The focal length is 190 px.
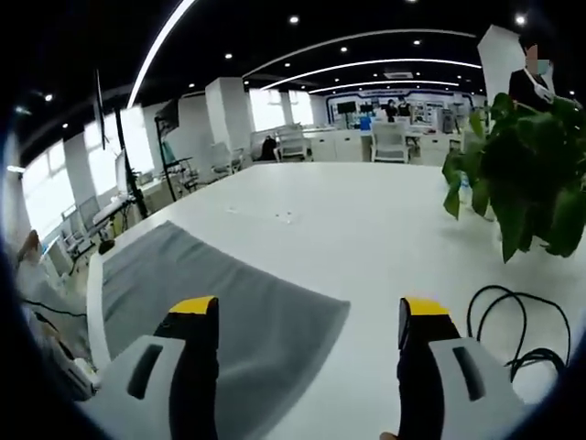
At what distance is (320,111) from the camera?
19.645ft

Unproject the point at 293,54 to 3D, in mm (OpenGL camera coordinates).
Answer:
(-211, 3499, -3203)

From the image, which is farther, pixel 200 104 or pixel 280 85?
pixel 280 85

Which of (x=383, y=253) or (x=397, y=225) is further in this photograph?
(x=397, y=225)

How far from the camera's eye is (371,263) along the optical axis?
29.7cm

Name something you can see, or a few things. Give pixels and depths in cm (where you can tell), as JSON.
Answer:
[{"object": "towel", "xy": [211, 290], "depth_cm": 28.7}, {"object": "potted plant", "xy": [531, 183]}]

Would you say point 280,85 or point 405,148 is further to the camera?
point 280,85

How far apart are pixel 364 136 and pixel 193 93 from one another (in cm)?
466.4

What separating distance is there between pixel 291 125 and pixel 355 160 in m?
1.17

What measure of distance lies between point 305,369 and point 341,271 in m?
0.17

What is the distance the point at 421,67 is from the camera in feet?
12.00

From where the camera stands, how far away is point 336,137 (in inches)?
101.99

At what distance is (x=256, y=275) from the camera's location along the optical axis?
312 mm

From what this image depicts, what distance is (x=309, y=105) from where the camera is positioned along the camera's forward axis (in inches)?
234.87

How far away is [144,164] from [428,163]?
5528mm

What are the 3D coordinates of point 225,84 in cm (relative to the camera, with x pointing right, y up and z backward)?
(-185.3, 308.7, -362.8)

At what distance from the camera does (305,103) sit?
592.6 centimetres

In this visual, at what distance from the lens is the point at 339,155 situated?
267.4 centimetres
